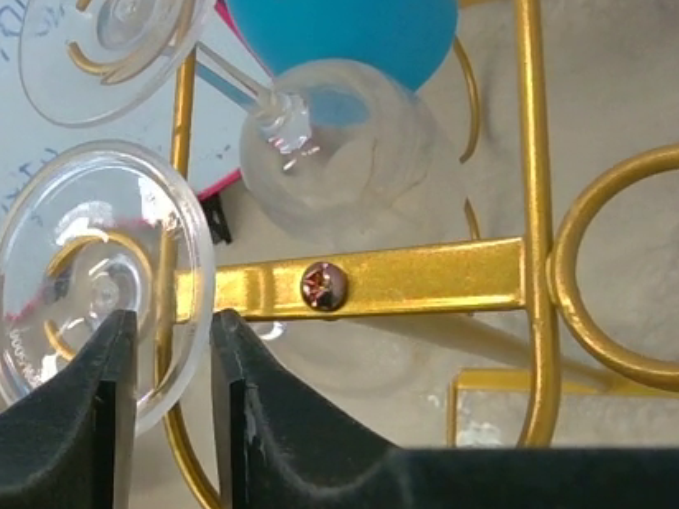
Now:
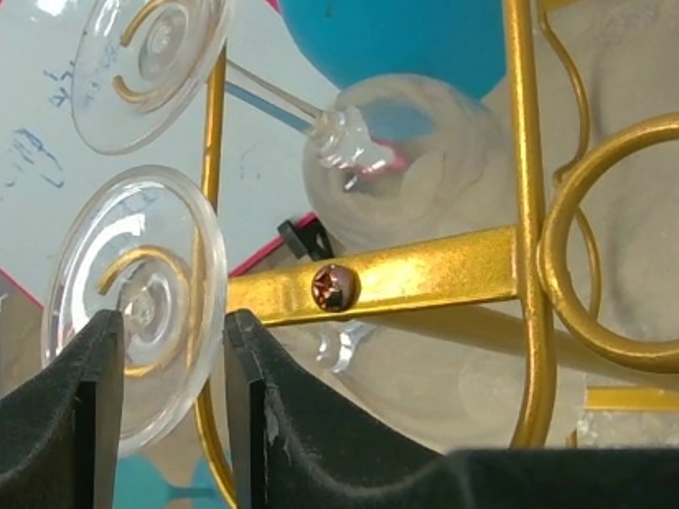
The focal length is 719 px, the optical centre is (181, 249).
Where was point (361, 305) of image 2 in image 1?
[353, 306]
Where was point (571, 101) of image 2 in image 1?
[464, 99]
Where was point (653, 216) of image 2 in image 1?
hidden
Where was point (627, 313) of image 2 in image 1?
hidden
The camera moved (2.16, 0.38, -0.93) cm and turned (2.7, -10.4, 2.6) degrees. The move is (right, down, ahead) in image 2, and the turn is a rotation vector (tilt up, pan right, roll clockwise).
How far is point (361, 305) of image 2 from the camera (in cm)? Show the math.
In image 1: (353, 306)
Lens distortion: small
With the camera's turn undone = (353, 306) rotated by (-2.7, 10.4, -2.6) degrees = (504, 334)
Disparity in x = 504 - 361 = 143 px
Pixels from centre = 504 - 181 = 323 px
Depth = (focal length × move right - pixels from centre × move ahead) / disparity = (719 × 2.16 - 323 × (-0.93)) / 143 = (1553.04 - (-300.39)) / 143 = 1853.43 / 143 = 13.0 cm
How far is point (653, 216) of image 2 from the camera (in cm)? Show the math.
In image 1: hidden, so can't triangulate
Depth ≈ 39.7 cm
